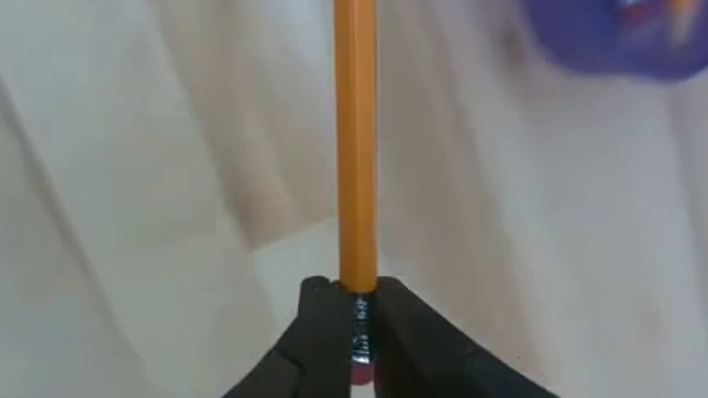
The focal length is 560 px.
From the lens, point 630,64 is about 6 inches away.
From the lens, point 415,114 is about 7 inches away.
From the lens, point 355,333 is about 3 inches away.
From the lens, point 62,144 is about 6 inches away.
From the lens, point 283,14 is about 6 inches away.
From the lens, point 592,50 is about 6 inches away.
